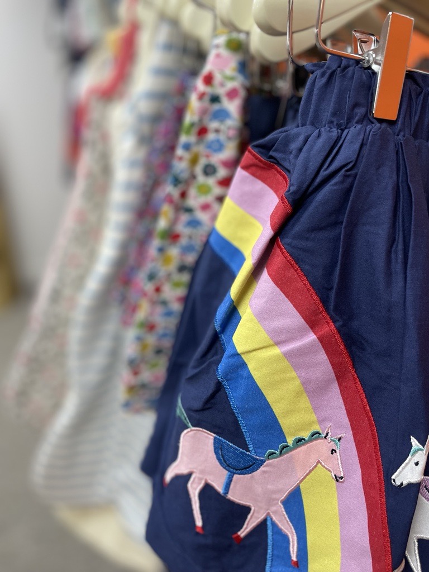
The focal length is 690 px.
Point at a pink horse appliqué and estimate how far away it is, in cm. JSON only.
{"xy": [256, 479], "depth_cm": 45.8}
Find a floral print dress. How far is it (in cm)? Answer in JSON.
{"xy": [185, 215], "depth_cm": 60.0}
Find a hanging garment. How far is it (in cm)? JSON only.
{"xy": [96, 333], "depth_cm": 80.3}
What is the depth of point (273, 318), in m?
0.433
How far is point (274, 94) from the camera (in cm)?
59.0
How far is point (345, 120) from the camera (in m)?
0.437
